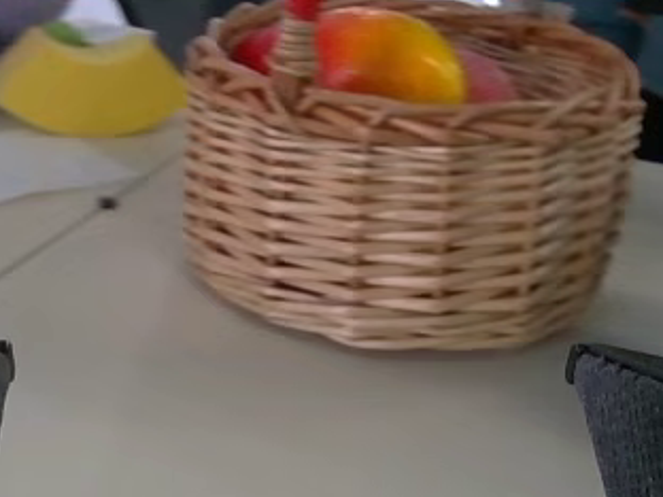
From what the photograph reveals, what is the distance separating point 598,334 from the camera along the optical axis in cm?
39.3

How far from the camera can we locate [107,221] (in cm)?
43.6

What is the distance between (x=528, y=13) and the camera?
44.0cm

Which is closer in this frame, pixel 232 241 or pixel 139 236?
pixel 232 241

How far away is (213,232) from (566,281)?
145 mm

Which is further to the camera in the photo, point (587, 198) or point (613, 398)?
point (587, 198)

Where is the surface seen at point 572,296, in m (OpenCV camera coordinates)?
(0.098, 0.020, 0.360)

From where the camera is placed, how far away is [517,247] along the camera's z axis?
32.8cm

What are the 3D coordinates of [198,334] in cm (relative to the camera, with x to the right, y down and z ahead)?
(-5.5, 3.5, 34.1)

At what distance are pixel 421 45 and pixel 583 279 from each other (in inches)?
4.65

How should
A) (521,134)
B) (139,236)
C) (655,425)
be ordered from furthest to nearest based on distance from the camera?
(139,236) → (521,134) → (655,425)

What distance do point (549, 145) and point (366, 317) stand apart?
92 millimetres

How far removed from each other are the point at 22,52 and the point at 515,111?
360 millimetres

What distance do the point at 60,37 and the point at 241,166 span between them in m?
0.308

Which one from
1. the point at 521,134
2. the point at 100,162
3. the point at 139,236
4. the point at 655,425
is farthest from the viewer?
the point at 100,162

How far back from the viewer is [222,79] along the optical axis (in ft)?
1.102

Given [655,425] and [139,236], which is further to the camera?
[139,236]

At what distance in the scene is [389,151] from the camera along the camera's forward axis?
0.307 m

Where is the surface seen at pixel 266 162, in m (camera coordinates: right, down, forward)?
(-0.025, -0.033, 0.325)

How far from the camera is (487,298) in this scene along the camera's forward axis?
335 mm

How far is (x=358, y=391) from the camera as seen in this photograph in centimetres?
31.9

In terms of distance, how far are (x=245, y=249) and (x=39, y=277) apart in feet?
0.336

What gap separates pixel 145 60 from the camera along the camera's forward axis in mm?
568
